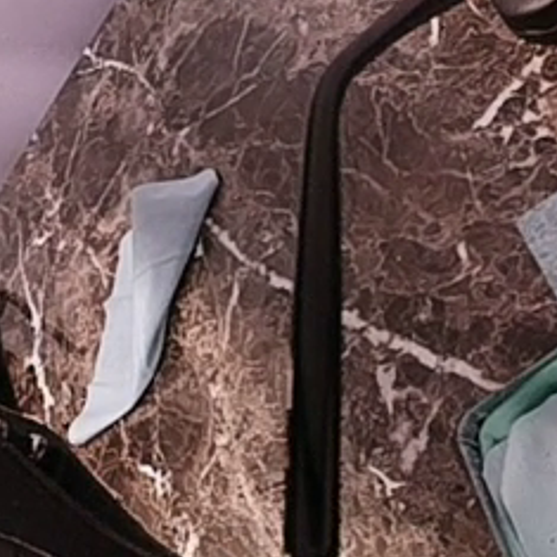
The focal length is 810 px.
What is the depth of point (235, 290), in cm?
38.1
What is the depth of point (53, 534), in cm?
13.7
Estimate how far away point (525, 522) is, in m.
0.225
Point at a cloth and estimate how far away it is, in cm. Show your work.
Pixel: (171, 209)
Endpoints: (93, 438), (177, 181)
Size in the image = √((177 − 93)² + (438 − 181)²) = 270 px
Physical size ≈ 14.4 cm
Distance = focal length × physical size / size in the image = 810 × 14.4 / 270 = 43.2 cm
